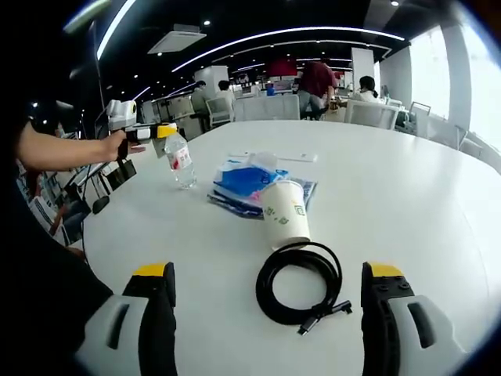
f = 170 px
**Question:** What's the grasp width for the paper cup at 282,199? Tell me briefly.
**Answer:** Somewhere near 5.7 cm.

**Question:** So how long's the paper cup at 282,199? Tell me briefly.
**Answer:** Roughly 8.6 cm at its longest.

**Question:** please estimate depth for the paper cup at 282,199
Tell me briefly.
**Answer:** 21.9 cm.

